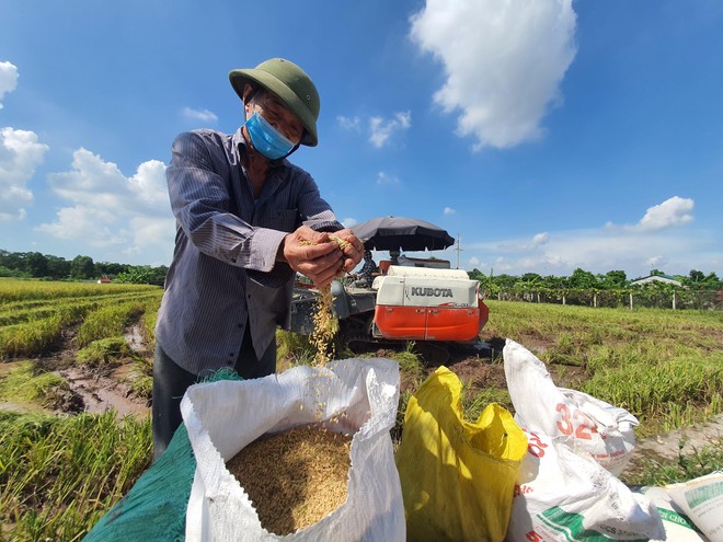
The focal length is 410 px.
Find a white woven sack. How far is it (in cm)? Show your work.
Position in the image: (567, 412)
Opposite edges: (504, 365), (630, 457)
Apparent size = sqrt((630 - 504)^2 + (457 - 365)^2) = 156 px
Actual size ≈ 49.1 cm
Depth = focal length * actual size / apparent size = 410 * 49.1 / 156 = 129.0 cm
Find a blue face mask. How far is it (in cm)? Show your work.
Position in the image: (267, 138)
Opposite edges: (248, 119), (286, 154)
Apparent size = sqrt((286 - 248)^2 + (154 - 119)^2) = 52 px
Actual size ≈ 15.4 cm
Depth = focal length * actual size / apparent size = 410 * 15.4 / 52 = 121.4 cm
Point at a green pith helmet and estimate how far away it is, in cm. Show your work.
Position in the image: (285, 91)
Opposite edges: (231, 70), (318, 116)
Apparent size = sqrt((318 - 231)^2 + (116 - 70)^2) = 98 px
Actual size ≈ 28.0 cm
Depth = focal length * actual size / apparent size = 410 * 28.0 / 98 = 117.1 cm
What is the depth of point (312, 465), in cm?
90.2
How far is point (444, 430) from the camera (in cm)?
103.9
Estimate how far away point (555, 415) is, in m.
1.283
